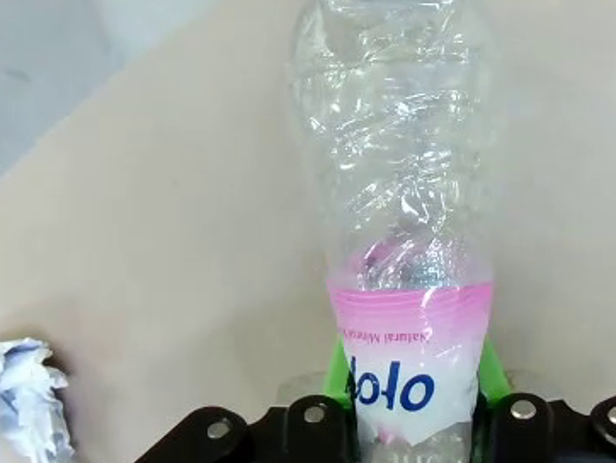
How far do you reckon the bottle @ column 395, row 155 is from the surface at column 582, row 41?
Roughly 7.9 cm.
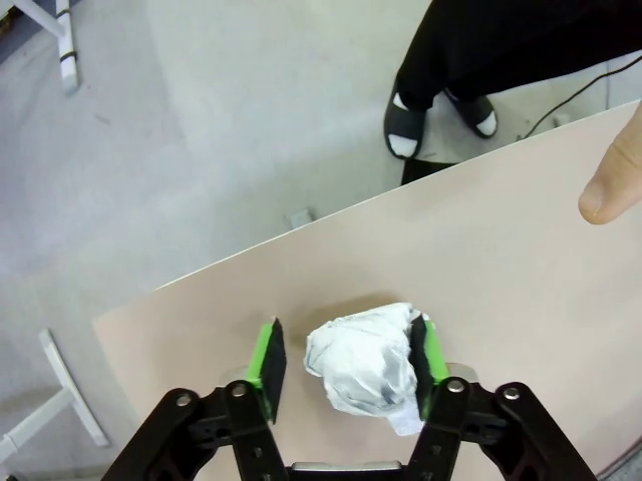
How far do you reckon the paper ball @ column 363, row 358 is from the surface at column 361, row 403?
Roughly 1.9 cm.
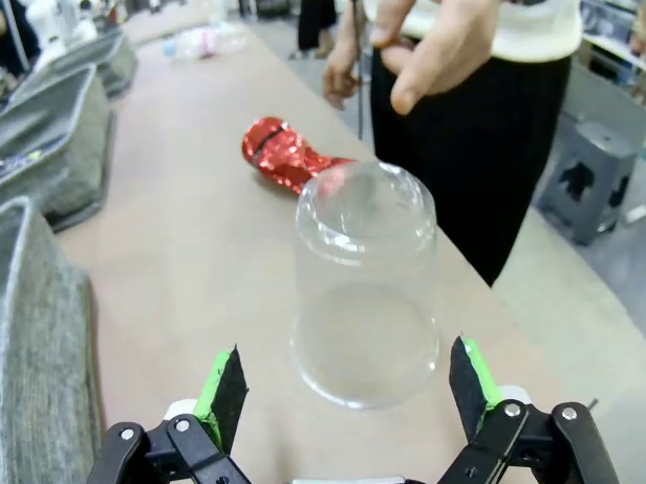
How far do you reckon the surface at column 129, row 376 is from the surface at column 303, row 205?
Roughly 17.0 cm.
